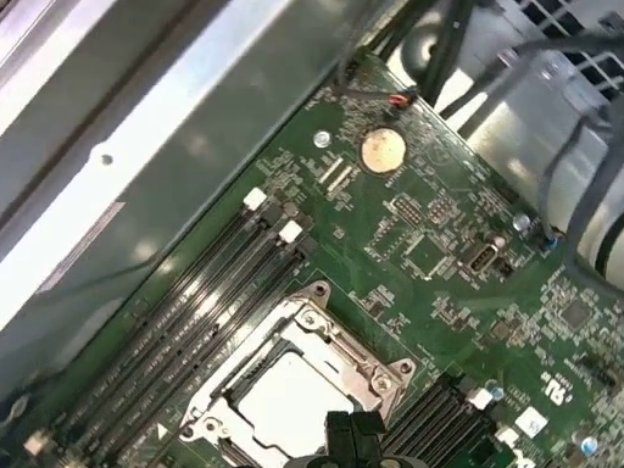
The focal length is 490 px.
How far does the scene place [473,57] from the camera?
9.45 inches

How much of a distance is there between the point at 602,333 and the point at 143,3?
24.8cm

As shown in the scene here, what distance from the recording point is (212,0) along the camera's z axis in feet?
0.24

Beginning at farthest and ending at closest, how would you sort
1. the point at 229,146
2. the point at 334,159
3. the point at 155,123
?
the point at 334,159
the point at 229,146
the point at 155,123

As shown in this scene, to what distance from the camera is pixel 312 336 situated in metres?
0.22

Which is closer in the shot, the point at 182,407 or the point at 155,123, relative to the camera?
the point at 155,123

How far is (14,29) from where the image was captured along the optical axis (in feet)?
0.78

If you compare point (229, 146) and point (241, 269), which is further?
point (241, 269)

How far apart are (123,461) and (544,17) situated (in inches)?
11.43

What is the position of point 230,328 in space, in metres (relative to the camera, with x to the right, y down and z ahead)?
(-0.038, 0.045, 0.229)

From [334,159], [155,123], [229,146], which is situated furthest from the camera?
[334,159]

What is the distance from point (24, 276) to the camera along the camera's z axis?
0.08m

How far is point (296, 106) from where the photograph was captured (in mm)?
219

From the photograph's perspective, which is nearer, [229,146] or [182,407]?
[229,146]

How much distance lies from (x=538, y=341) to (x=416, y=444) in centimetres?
7.8

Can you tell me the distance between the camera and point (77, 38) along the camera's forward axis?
0.07 meters

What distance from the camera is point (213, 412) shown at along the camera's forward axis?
0.23 meters

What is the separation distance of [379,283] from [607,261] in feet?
0.37

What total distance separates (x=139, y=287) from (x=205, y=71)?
0.568ft

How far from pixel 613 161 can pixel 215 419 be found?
19.8cm

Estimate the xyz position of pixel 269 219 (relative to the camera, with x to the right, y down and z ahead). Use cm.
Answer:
(-1.8, -0.6, 21.2)

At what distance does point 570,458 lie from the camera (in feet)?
0.77

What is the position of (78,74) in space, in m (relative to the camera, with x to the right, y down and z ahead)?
(-0.035, -0.024, 0.073)
